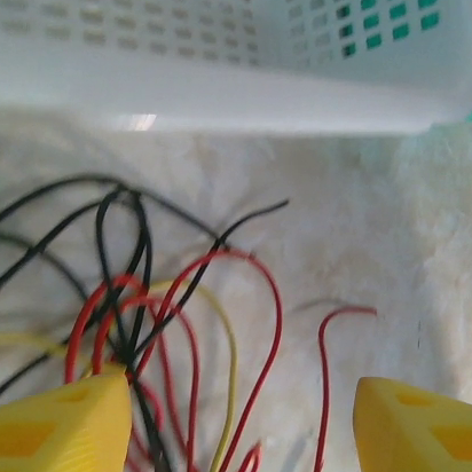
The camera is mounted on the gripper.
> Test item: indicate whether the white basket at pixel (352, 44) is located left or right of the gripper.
right
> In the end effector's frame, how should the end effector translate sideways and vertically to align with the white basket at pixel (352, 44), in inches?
2.2 inches to the right / 2.3 inches up
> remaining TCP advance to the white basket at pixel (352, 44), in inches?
around 7.2 inches
